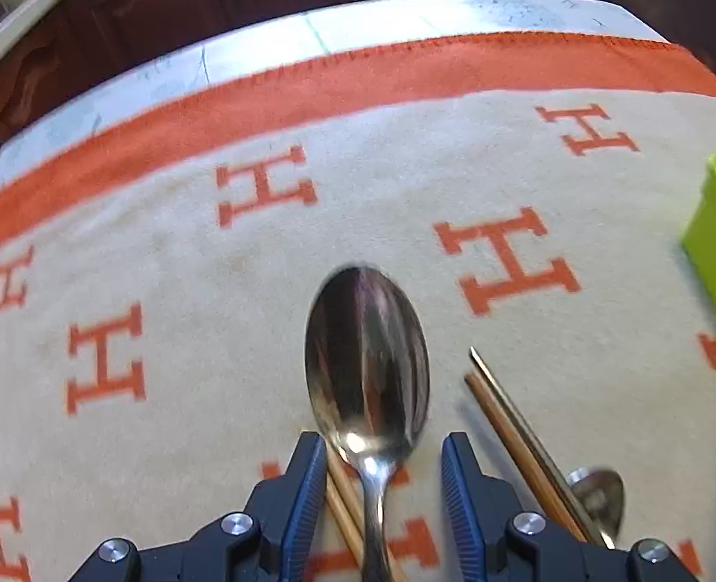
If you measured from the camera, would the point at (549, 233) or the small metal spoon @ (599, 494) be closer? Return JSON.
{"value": "small metal spoon @ (599, 494)"}
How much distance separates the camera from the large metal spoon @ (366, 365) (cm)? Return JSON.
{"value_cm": 12.2}
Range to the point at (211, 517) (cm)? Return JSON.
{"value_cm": 11.8}
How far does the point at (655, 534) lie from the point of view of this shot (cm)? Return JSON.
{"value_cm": 9.5}
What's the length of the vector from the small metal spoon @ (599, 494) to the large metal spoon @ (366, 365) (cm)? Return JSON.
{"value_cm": 8.2}
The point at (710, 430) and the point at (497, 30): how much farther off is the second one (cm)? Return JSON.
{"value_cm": 15.3}
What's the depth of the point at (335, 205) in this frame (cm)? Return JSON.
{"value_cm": 17.7}
